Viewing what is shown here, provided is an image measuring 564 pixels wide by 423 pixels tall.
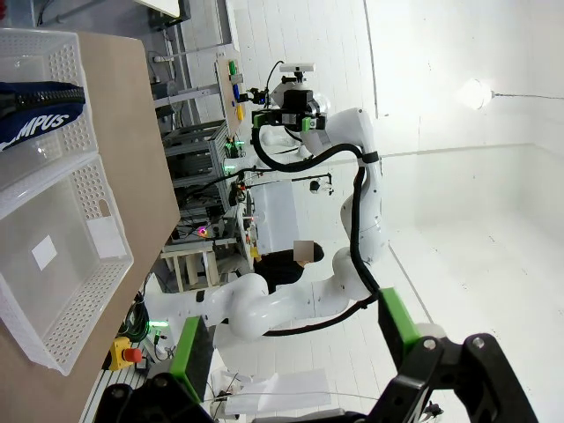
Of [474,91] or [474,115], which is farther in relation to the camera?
[474,115]

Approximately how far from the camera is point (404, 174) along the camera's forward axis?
168.54 inches

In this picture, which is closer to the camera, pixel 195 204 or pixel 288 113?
pixel 288 113

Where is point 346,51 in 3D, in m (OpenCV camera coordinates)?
(0.806, -2.072, 3.600)

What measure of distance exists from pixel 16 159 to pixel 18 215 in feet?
0.262

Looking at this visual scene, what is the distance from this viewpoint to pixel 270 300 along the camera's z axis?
0.883 metres

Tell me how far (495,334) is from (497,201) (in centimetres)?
257.6

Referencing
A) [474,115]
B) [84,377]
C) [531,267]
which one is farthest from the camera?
[474,115]

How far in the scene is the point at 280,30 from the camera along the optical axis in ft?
11.557

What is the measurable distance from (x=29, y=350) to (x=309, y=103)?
0.658 metres

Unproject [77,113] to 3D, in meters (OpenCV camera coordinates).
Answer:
(-0.317, -0.160, 0.406)

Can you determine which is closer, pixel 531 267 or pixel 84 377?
pixel 84 377

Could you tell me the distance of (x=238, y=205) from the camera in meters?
2.649

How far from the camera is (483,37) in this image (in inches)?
128.77

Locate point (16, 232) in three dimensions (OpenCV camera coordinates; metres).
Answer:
(-0.367, 0.021, 0.331)

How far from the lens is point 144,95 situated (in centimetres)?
81.5

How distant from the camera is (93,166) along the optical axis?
0.473 metres

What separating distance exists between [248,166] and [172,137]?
29.19 inches

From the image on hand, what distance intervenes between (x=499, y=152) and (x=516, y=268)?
1.801 meters

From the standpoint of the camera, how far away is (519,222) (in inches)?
156.42

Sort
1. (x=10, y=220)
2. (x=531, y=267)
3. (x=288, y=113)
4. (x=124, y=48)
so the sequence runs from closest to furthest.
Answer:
(x=10, y=220) → (x=288, y=113) → (x=124, y=48) → (x=531, y=267)

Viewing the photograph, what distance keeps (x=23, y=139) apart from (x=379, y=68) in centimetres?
410.2

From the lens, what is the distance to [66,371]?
0.306 meters
